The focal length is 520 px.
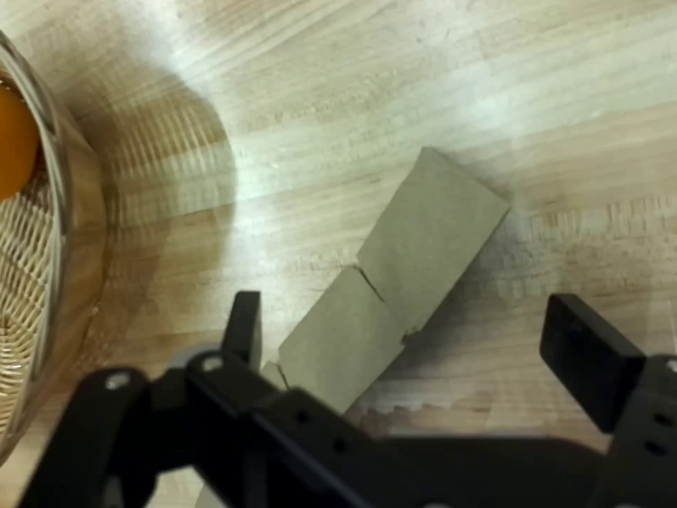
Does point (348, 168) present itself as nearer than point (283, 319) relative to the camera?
Yes

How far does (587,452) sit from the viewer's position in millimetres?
94

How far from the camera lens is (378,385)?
21.2 centimetres

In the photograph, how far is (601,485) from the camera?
0.247 feet

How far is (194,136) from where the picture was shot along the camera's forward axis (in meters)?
0.224

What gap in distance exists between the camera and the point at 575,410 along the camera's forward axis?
18.5cm

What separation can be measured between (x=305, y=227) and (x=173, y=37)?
10.2 centimetres

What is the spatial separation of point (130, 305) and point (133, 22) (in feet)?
0.433

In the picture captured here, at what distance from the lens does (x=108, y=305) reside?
0.258m

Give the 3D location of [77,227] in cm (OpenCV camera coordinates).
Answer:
(-10.0, -1.0, 19.2)

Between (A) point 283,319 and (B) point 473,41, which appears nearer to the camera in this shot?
(B) point 473,41

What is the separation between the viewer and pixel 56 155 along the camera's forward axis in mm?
178

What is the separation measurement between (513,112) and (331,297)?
88 mm

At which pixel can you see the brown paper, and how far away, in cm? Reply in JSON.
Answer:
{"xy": [431, 236], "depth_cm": 17.1}

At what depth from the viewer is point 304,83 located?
0.664 ft

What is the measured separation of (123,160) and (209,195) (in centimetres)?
5.1

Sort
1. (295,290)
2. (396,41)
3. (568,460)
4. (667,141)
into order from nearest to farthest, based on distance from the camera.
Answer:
1. (568,460)
2. (667,141)
3. (396,41)
4. (295,290)

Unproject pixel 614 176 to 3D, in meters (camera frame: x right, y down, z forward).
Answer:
(0.087, -0.025, 0.170)
